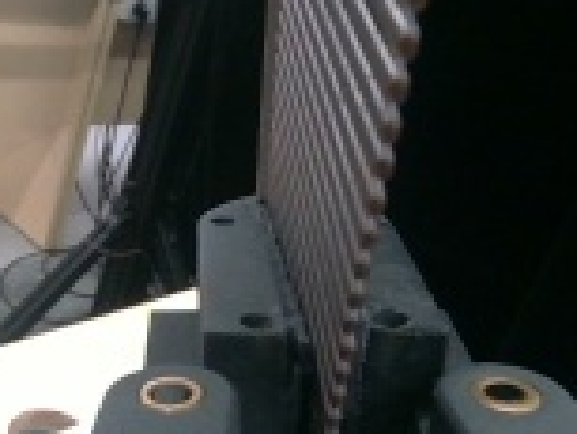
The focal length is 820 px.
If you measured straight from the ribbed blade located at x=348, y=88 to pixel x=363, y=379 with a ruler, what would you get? About 0.1 ft.
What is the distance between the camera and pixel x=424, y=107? About 4.3 ft.
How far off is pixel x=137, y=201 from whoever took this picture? About 5.1 ft.
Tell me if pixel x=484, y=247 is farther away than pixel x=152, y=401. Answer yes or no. Yes.
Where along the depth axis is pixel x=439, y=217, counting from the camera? About 4.4 ft.
